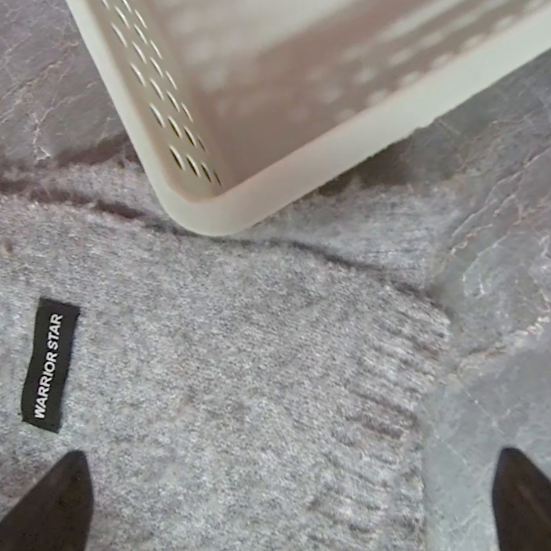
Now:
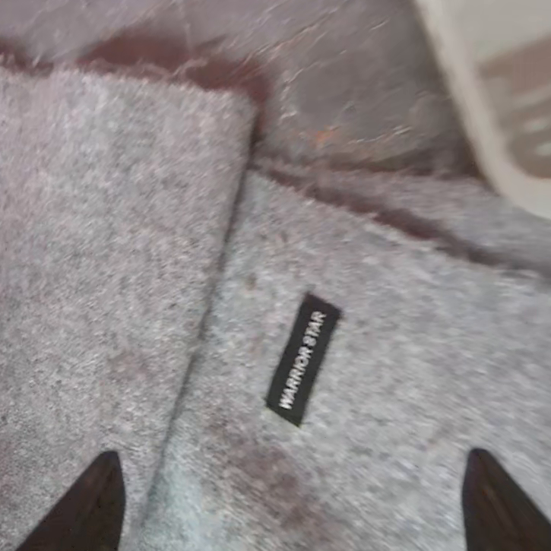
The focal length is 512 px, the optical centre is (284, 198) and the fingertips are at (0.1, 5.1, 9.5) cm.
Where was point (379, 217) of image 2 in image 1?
[96, 206]
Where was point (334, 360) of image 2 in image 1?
[81, 357]
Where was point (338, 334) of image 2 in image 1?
[80, 330]
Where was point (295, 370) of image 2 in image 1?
[44, 377]
